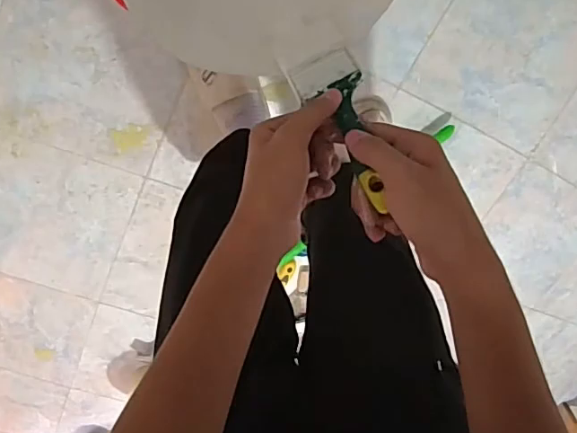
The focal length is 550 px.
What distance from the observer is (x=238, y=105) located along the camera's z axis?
39.51 inches

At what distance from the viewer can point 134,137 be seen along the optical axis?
1.072 m

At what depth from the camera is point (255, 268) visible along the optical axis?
1.364 ft

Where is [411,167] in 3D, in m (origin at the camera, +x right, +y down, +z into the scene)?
(0.084, -0.034, 0.374)

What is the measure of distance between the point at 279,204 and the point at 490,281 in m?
0.164

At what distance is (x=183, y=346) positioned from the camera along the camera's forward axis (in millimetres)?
386

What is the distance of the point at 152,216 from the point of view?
1.170m

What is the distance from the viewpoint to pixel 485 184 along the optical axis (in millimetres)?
1248

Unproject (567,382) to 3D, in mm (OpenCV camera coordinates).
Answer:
(1064, 618, 1840)

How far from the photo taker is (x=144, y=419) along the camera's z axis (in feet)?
1.176

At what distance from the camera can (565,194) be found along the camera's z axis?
4.242ft

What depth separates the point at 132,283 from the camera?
4.223 feet

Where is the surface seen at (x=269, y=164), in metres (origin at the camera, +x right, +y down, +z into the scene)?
(-0.014, -0.039, 0.412)
